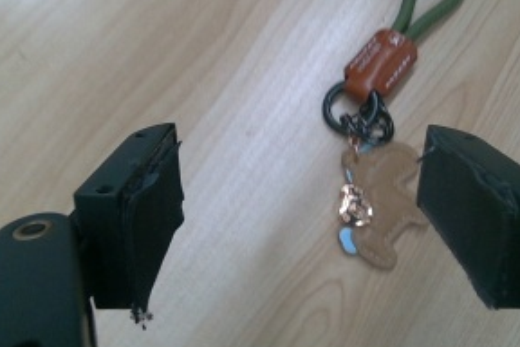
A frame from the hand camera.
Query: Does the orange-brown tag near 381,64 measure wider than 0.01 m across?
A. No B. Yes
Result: B. Yes
